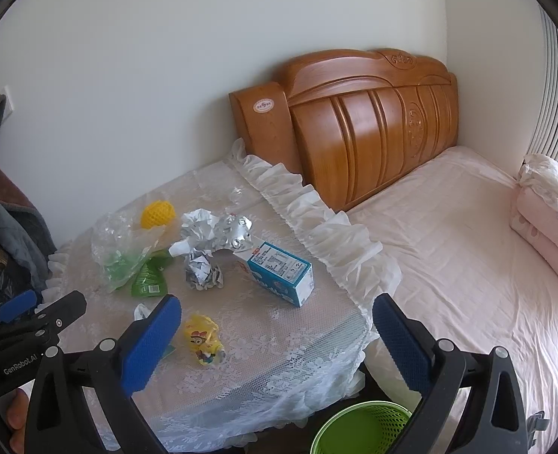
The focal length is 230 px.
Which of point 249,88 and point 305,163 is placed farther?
point 305,163

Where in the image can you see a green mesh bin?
[359,439]

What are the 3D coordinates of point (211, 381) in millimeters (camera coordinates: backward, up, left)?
(-246, -202, 89)

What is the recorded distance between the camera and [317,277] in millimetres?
340

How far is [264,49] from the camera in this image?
54.7cm

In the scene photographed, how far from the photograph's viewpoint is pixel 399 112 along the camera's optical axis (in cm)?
77.4

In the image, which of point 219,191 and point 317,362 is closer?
point 317,362

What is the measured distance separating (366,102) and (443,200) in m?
0.56

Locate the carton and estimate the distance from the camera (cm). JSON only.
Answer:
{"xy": [281, 273], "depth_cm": 28.2}

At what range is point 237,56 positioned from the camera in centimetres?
52.9

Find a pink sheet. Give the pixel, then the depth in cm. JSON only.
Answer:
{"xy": [465, 247], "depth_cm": 67.1}

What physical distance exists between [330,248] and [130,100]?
0.61 metres

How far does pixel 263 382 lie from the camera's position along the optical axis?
0.817 ft

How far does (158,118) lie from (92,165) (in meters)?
0.24

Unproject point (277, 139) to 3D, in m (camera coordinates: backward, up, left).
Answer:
(-0.619, 0.246, 0.004)

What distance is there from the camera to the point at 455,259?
0.64 m

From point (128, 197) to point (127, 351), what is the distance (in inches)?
26.50

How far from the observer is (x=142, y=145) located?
53.9 cm

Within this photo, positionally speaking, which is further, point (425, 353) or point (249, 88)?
point (249, 88)

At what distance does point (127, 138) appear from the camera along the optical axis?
0.51 metres

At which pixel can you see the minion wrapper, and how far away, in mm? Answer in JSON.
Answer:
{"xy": [202, 337], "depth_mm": 264}
